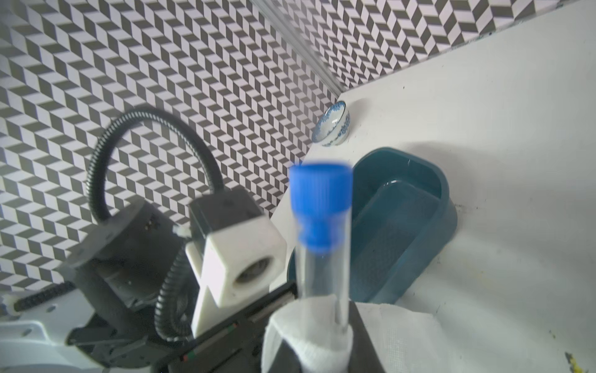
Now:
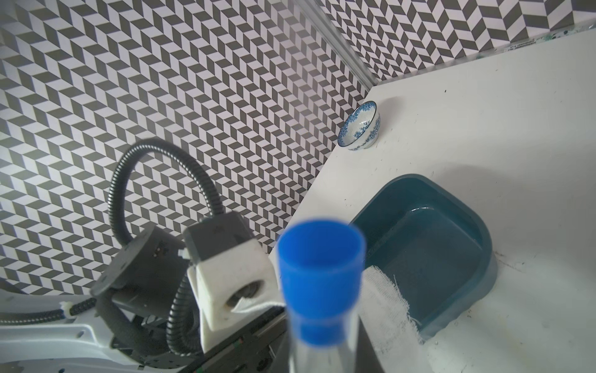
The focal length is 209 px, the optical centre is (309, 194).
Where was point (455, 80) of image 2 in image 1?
[410, 79]
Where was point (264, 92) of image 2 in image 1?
[239, 96]
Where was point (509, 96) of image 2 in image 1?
[454, 85]
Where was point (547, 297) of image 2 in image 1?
[498, 230]
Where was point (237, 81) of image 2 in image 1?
[213, 84]
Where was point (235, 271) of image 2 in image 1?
moved
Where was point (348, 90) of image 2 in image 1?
[320, 97]
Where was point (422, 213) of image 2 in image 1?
[392, 186]
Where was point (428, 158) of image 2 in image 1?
[393, 142]
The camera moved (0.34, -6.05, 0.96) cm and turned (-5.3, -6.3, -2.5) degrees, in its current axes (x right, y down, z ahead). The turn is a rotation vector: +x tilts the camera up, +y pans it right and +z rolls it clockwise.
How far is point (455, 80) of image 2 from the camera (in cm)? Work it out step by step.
In image 1: (410, 79)
Lens distortion: small, but non-square pixels can throw off triangulation
Estimated depth ≈ 39.4 cm
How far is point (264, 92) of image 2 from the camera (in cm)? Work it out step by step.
In image 1: (239, 96)
Lens distortion: small, but non-square pixels can throw off triangulation
Estimated depth ≈ 57.6 cm
